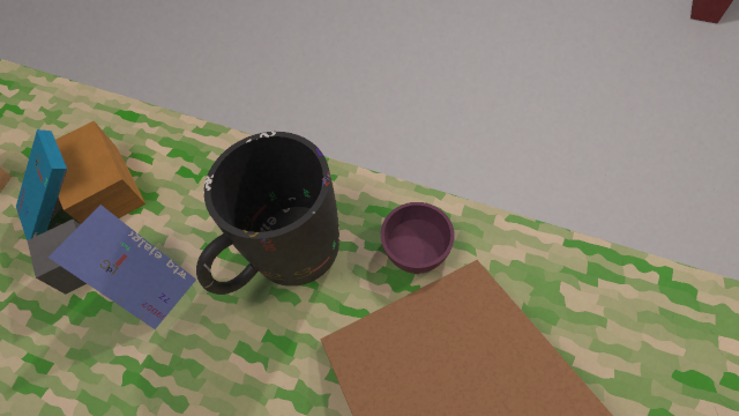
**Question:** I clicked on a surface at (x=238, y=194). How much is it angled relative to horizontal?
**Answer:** roughly 88 deg

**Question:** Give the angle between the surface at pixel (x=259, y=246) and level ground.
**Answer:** roughly 89 deg

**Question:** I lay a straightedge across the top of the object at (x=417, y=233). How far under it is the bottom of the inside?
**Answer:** roughly 2.0 cm

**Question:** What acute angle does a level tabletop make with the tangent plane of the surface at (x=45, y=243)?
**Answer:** roughly 0 deg

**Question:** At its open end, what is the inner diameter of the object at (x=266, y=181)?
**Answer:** roughly 8.0 cm

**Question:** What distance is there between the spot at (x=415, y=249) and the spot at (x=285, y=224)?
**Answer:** roughly 11.7 cm

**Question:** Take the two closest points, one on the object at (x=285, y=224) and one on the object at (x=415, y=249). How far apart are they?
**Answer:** roughly 3.5 cm

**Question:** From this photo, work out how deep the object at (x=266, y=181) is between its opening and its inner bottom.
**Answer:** roughly 9.7 cm

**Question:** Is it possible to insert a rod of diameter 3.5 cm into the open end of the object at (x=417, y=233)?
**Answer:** yes

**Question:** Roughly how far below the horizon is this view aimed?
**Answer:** roughly 60 deg

